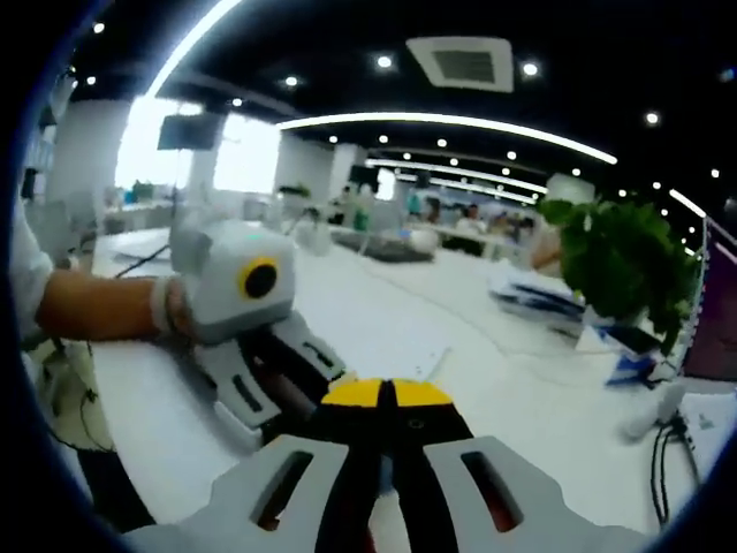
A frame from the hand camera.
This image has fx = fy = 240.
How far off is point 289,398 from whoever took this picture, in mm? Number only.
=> 156
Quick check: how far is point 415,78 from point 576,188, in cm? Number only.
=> 426.5
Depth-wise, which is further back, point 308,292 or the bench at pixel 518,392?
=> point 308,292
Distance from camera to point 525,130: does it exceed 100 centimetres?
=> yes
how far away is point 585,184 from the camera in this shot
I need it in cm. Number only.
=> 391.5
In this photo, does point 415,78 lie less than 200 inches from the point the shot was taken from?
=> yes
